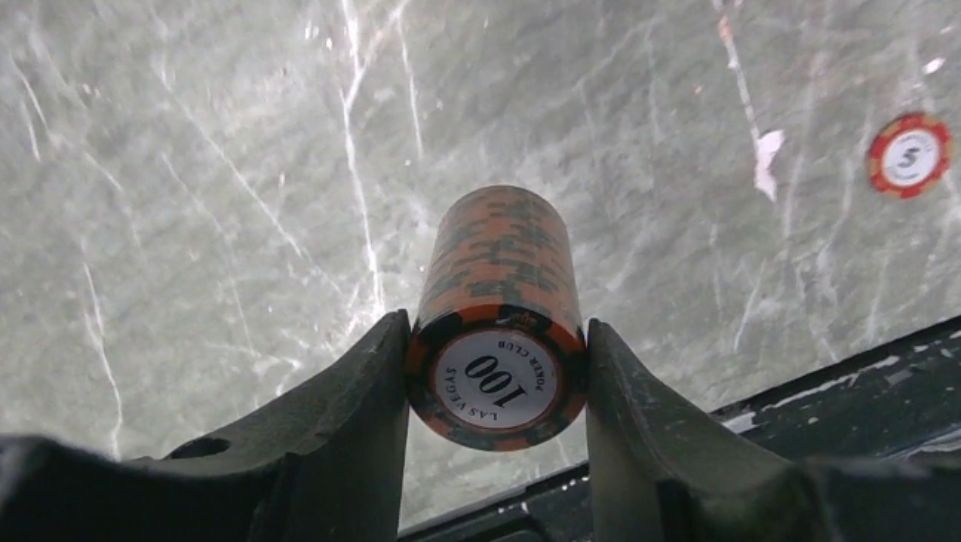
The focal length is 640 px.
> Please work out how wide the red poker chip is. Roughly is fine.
I'd say 41 mm.
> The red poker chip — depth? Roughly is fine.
Estimated at 296 mm.
